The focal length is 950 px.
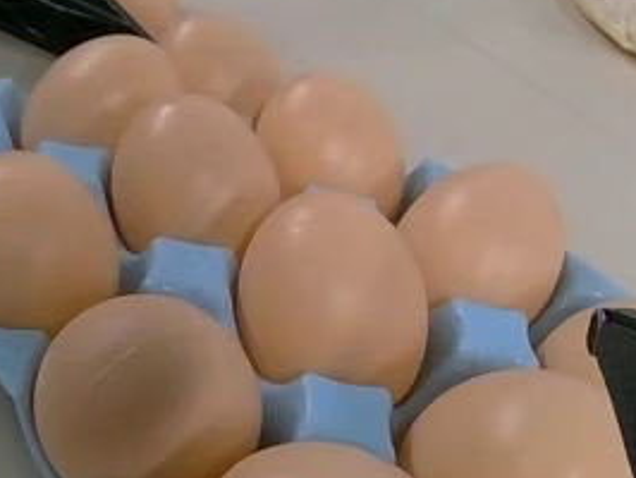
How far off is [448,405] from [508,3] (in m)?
0.347

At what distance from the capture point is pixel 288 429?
0.584 feet

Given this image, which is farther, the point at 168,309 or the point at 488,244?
the point at 488,244

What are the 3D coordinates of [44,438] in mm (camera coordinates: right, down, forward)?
(-49, 36, 165)

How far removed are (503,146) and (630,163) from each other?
2.08 inches

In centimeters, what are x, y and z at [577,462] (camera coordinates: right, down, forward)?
(4.6, 4.0, 17.4)

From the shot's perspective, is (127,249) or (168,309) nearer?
(168,309)

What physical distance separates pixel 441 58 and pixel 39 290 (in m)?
0.271

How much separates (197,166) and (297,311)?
0.150ft

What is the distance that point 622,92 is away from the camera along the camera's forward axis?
17.12 inches

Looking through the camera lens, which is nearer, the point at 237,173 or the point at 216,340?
the point at 216,340

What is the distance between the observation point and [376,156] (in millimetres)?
256

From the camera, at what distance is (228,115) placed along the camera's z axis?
229mm

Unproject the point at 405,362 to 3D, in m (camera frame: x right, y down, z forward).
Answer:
(0.018, 0.026, 0.201)

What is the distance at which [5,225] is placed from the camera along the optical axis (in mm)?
186

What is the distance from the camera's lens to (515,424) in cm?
17.8

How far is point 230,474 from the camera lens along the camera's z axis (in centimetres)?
15.3

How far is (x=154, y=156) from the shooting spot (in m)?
0.220

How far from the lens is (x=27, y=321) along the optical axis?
18.3cm

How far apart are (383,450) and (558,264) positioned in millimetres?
83

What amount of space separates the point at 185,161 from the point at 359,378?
0.216 feet
